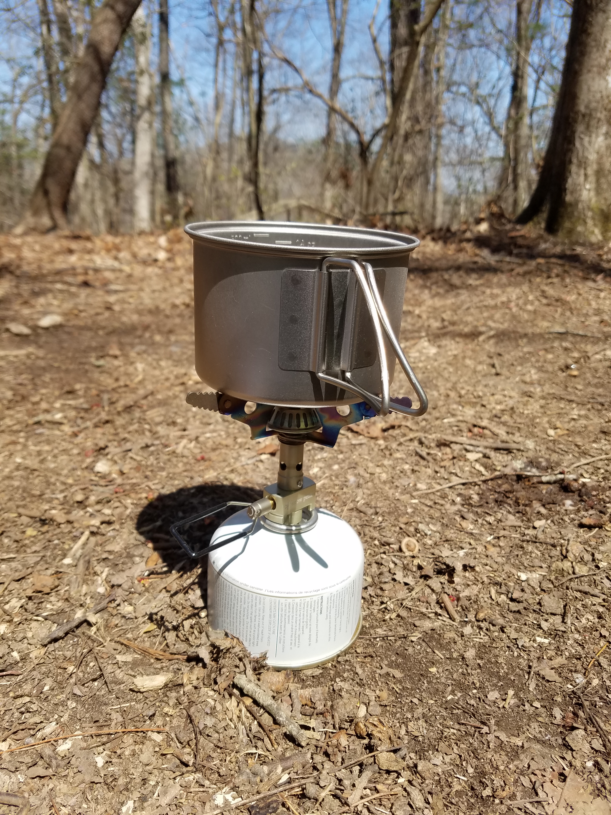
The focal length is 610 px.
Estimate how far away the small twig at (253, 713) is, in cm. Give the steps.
Edges: (229, 687), (277, 747)
Real size ~ 3.7 cm
Apparent size = sqrt((277 - 229)**2 + (747 - 687)**2) = 77 px
Distance from the camera = focal length * real size / apparent size = 610 * 3.7 / 77 = 29.3 cm
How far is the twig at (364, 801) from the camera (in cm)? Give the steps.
Edges: (329, 814), (398, 789)
Real size ~ 3.1 cm
Apparent size = sqrt((398 - 329)**2 + (814 - 789)**2) = 73 px
Distance from the camera = focal length * real size / apparent size = 610 * 3.1 / 73 = 25.9 cm
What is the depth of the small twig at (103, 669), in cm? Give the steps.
Edges: (93, 648), (111, 691)
Real size ~ 2.5 cm
Apparent size = sqrt((111 - 93)**2 + (691 - 648)**2) = 47 px
Distance from the camera = focal length * real size / apparent size = 610 * 2.5 / 47 = 32.4 cm
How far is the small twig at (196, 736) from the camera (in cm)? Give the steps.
Edges: (186, 707), (197, 767)
Real size ~ 2.8 cm
Apparent size = sqrt((197 - 186)**2 + (767 - 707)**2) = 61 px
Distance from the camera = focal length * real size / apparent size = 610 * 2.8 / 61 = 28.0 cm
